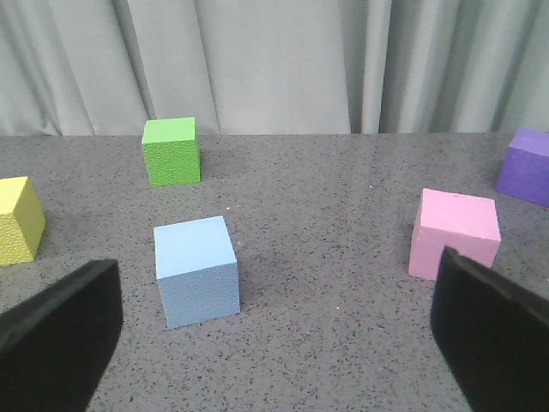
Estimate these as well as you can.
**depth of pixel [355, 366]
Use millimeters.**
~316mm.

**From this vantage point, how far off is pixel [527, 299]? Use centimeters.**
~7.7cm.

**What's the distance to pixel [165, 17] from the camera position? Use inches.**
~20.8in.

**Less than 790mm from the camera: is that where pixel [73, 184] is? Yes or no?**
Yes.

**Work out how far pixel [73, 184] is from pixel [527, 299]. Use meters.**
~0.538m.

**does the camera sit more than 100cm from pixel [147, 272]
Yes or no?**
No.

